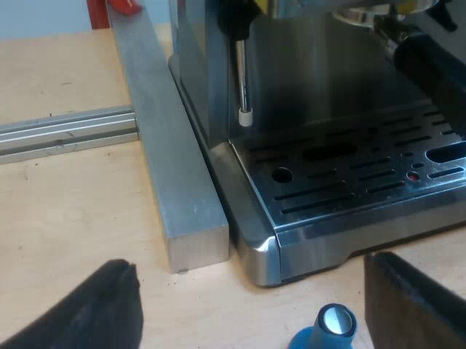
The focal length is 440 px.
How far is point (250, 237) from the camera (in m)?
0.346
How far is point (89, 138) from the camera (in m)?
0.484
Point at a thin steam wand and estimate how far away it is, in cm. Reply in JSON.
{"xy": [241, 81], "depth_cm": 37.2}
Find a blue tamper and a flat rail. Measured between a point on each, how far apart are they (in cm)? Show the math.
Blue tamper: at (328, 327), depth ≈ 27.5 cm
Flat rail: at (66, 131), depth ≈ 47.0 cm
Offset across the image ≈ 27.8 cm
Depth offset = 47.0 − 27.5 = 19.5 cm
Distance = √(offset across the image² + depth offset²) = √(27.8² + 19.5²) = 34.0 cm
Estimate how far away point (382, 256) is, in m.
0.110
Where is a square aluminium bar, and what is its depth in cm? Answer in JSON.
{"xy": [170, 160], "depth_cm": 40.6}
